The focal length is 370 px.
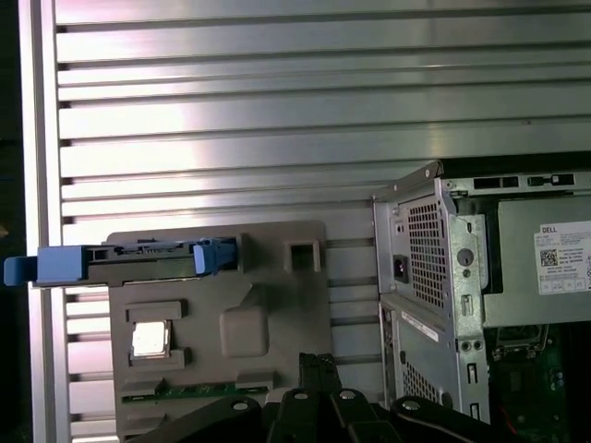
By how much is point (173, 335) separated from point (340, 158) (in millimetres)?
244

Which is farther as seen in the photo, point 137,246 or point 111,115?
point 111,115

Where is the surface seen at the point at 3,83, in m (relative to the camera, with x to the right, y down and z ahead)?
(-0.308, -0.150, 0.381)

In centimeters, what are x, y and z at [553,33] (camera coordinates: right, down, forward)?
(27.6, -20.6, 38.7)

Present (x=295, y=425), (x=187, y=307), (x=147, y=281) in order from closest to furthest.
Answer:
(x=295, y=425)
(x=147, y=281)
(x=187, y=307)

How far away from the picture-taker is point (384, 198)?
1.124 feet

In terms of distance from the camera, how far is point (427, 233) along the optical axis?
10.63 inches

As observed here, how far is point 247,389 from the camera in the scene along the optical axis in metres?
0.339

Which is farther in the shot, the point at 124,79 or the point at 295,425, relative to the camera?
the point at 124,79

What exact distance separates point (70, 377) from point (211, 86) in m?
0.329

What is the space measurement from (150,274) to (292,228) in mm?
176

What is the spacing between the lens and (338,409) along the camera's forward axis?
105 mm

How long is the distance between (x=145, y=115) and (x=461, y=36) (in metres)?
0.342

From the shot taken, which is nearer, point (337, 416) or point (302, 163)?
point (337, 416)

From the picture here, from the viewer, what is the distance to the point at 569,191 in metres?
0.213

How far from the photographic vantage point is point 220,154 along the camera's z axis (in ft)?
1.225

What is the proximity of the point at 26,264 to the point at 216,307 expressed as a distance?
17.9 cm

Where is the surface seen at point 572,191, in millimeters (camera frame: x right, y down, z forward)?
(163, -20, 214)

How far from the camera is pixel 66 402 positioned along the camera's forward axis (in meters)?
0.360

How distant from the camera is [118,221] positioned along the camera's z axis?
0.369 meters

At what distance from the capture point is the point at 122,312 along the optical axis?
1.172ft

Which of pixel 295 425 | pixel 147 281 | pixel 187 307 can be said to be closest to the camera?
pixel 295 425

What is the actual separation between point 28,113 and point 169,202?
17.1 centimetres
